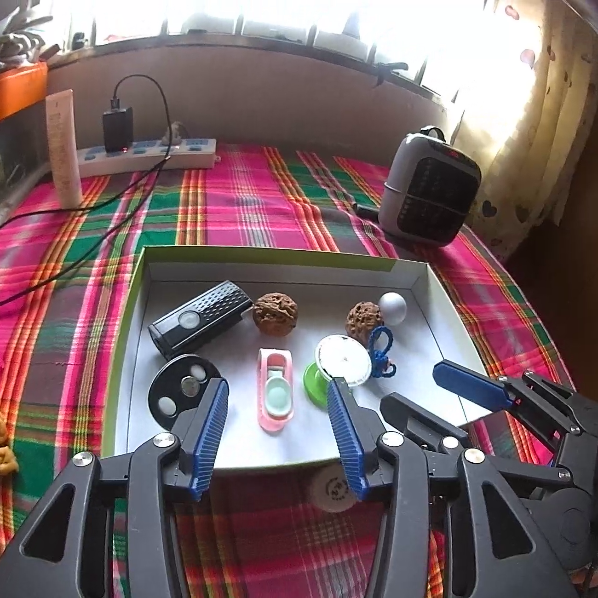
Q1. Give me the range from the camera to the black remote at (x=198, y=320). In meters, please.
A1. ~0.166 meters

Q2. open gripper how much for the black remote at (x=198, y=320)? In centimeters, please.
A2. ~2.7 centimeters

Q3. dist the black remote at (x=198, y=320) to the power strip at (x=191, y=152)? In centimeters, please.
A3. ~29.4 centimeters

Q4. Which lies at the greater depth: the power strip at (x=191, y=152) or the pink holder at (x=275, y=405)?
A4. the power strip

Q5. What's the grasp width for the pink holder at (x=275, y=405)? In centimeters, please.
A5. ~1.9 centimeters

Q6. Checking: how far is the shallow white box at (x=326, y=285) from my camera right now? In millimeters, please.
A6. ~236 millimeters

